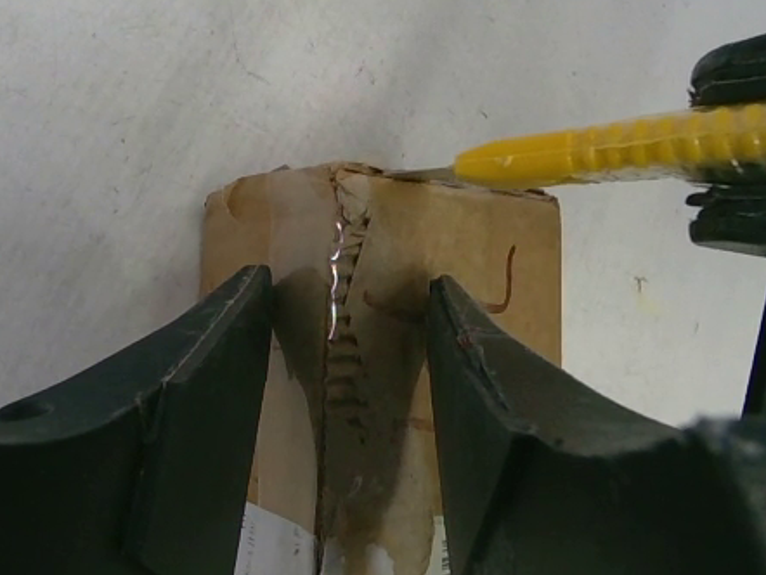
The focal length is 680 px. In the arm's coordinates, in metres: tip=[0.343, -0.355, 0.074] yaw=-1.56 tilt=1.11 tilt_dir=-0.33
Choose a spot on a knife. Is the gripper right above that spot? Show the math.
Knife: pixel (633, 146)
Spot straight below the gripper: (346, 288)
Error right in the image ≈ 0.014 m
Error up in the image ≈ 0.023 m
Image right, in the arm's axes = (cos(yaw), sin(yaw)) = (cos(-1.56), sin(-1.56)) = (0.011, -1.000)
Image up, in the arm's axes = (-sin(yaw), cos(yaw)) = (1.000, 0.011)
Move = error right × image right + error up × image up = 0.014 × (0.011, -1.000) + 0.023 × (1.000, 0.011) = (0.023, -0.014) m
Goal = tip + move = (0.343, -0.355) + (0.023, -0.014) = (0.366, -0.369) m
Distance to move = √(0.023² + (-0.014)²) = 0.027 m
Lined up (within 0.02 m)? 0.027 ≥ 0.02, so no
